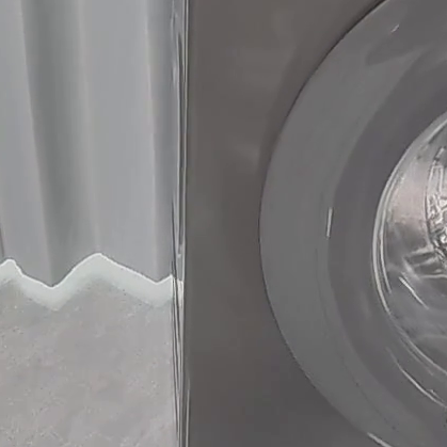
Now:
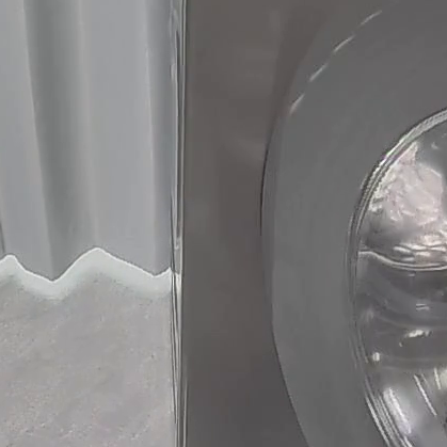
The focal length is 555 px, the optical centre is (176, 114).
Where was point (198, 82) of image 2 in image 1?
[201, 88]
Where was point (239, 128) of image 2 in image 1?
[243, 135]
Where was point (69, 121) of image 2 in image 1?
[69, 123]
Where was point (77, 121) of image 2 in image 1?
[77, 123]
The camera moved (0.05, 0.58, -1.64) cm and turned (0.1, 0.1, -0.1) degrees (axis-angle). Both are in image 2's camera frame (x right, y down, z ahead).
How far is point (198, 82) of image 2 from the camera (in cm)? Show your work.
Match in image 1: (201, 88)
Lens distortion: small
With the camera's turn undone = (201, 88) rotated by (-0.1, -0.1, 0.1) degrees = (200, 89)
Disparity in y = 89 - 82 = 7 px, too small to triangulate
Depth ~ 44.0 cm
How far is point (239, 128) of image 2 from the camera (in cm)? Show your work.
Match in image 1: (243, 135)
Lens distortion: small
With the camera's turn undone = (243, 135) rotated by (-0.1, -0.1, 0.1) degrees = (242, 136)
Disparity in y = 136 - 128 = 8 px, too small to triangulate
Depth ~ 45.3 cm
